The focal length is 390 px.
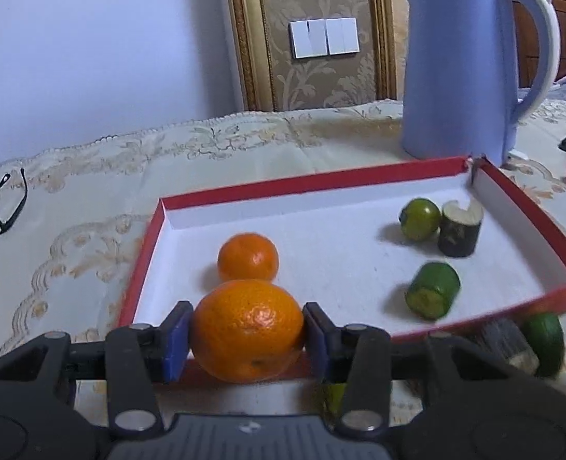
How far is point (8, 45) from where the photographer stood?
0.675 m

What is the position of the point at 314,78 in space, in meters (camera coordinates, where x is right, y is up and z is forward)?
(0.079, 0.363, 0.882)

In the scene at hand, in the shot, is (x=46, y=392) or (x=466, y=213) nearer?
(x=46, y=392)

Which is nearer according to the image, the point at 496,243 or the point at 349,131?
the point at 496,243

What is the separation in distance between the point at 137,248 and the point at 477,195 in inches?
13.01

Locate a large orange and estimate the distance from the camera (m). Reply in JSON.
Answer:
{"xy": [247, 329], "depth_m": 0.122}

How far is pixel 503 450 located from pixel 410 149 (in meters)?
0.443

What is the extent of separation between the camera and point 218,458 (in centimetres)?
5.4

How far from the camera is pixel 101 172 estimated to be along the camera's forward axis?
493 mm

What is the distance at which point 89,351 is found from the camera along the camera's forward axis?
89 millimetres

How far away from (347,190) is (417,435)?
309 millimetres

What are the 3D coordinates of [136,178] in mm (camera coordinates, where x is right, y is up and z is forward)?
(-186, 66, 464)

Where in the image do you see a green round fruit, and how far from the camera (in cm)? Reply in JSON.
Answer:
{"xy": [419, 220], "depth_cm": 29.0}

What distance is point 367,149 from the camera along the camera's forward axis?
476 mm

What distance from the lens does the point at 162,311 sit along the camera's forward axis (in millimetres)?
265

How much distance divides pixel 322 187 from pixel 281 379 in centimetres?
19.3

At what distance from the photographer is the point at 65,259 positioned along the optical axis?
327 millimetres

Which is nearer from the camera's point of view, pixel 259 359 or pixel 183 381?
pixel 259 359

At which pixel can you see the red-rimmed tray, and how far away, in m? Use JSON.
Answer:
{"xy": [301, 183], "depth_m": 0.350}

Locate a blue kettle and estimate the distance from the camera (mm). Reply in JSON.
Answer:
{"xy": [462, 64], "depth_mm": 355}

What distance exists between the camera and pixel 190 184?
0.436m
